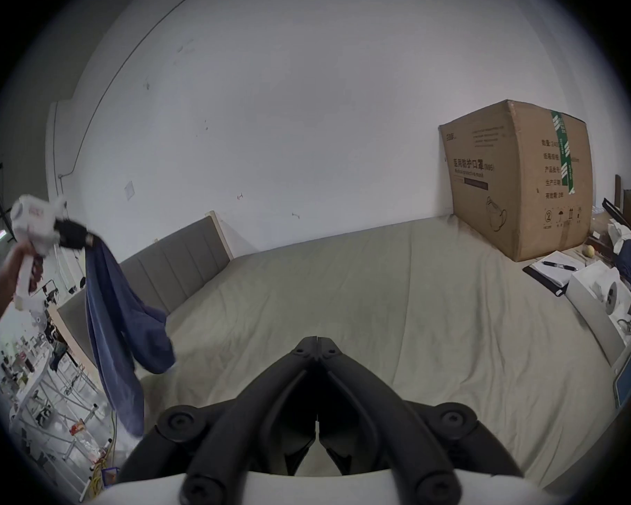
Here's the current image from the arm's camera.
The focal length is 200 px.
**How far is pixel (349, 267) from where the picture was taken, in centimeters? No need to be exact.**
73 cm

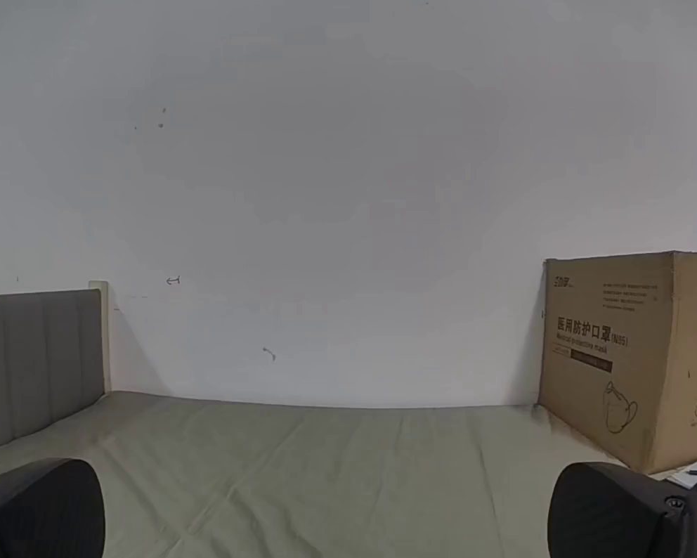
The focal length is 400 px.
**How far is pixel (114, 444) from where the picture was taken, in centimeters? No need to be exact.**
79 cm

